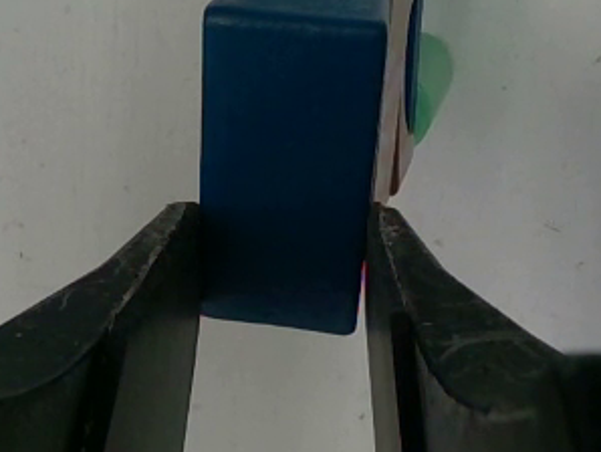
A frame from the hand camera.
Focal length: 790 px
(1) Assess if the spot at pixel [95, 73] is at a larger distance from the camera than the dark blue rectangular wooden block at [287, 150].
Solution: Yep.
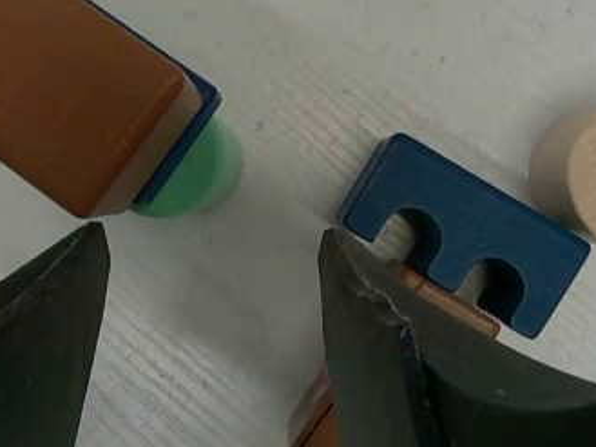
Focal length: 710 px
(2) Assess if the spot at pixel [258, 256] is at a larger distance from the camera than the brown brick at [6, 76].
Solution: Yep.
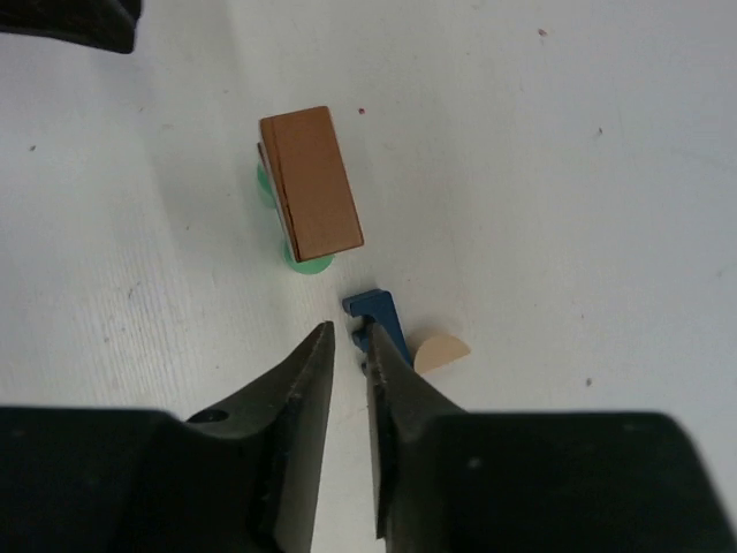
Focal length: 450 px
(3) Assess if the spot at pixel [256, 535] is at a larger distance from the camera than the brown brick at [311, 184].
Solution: Nope.
